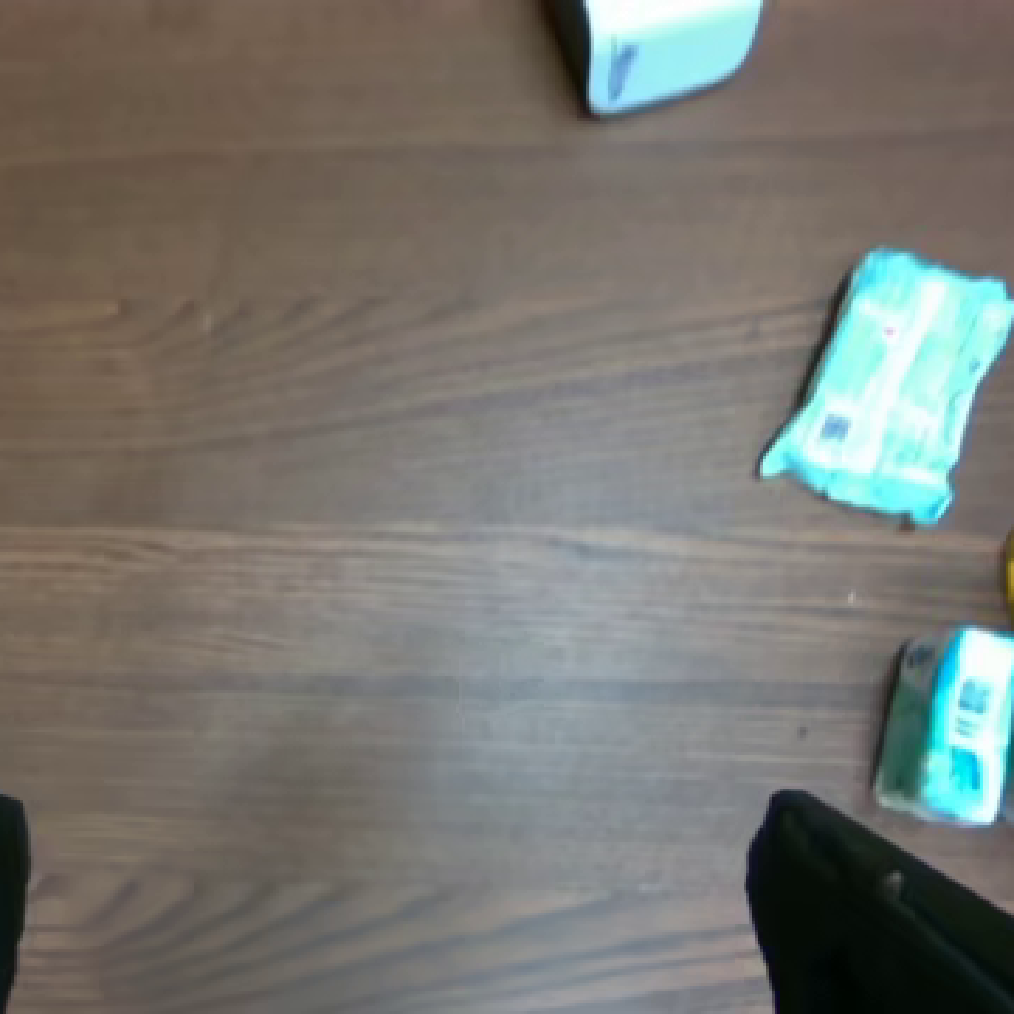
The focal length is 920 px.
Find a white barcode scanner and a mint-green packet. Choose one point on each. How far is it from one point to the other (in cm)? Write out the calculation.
White barcode scanner: at (652, 52), depth: about 45.3 cm
Mint-green packet: at (871, 437), depth: about 41.6 cm
Difference in the image plane: about 21.4 cm
Depth difference = 45.3 - 41.6 = 3.7 cm
Total distance = sqrt(difference in the image plane^2 + depth difference^2) = sqrt(21.4^2 + 3.7^2) = 21.7 cm
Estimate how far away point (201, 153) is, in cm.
50.1
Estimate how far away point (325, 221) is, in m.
0.486
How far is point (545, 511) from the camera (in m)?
0.440
